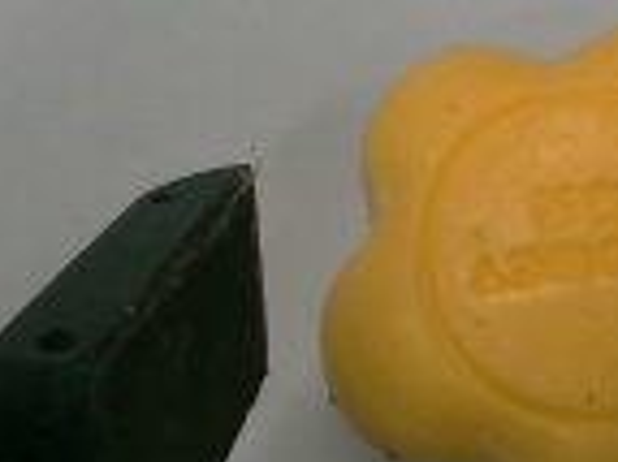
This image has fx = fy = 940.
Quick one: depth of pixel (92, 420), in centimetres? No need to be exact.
~7 centimetres
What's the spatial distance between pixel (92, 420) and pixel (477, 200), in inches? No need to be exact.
~2 inches
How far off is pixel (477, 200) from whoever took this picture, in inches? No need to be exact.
~4 inches
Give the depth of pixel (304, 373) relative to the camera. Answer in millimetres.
~139 millimetres
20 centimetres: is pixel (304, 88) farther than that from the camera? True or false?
False
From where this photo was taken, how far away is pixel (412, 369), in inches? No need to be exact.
~4 inches
